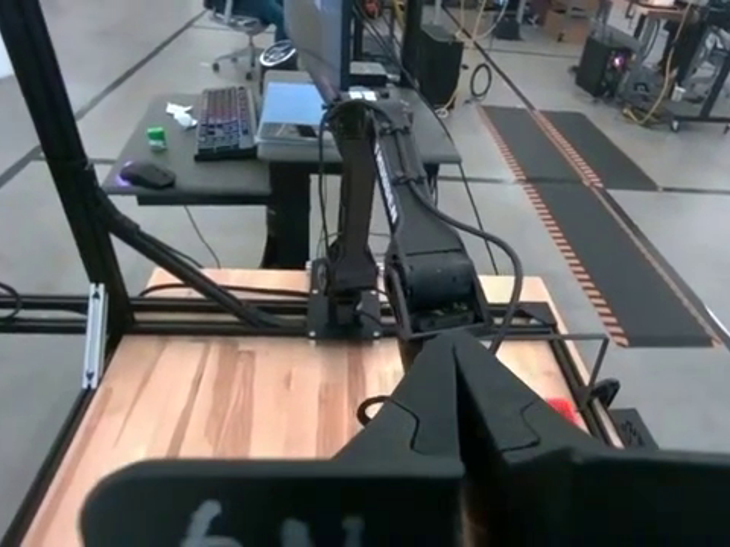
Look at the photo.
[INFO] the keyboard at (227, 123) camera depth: 135 cm
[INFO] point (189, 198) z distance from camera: 112 cm
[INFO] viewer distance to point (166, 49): 513 cm
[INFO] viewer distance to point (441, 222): 46 cm
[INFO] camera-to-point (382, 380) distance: 79 cm
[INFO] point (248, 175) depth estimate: 119 cm
